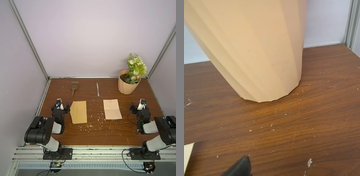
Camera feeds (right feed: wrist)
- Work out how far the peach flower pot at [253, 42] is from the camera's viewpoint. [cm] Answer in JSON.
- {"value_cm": 18.5}
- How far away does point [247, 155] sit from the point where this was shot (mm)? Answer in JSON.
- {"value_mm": 200}
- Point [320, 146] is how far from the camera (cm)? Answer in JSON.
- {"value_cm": 18.2}
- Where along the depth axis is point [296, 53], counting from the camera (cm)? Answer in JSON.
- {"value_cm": 23.5}
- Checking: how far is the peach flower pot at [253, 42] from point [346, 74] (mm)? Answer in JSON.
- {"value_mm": 273}
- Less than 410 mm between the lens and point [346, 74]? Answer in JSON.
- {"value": true}
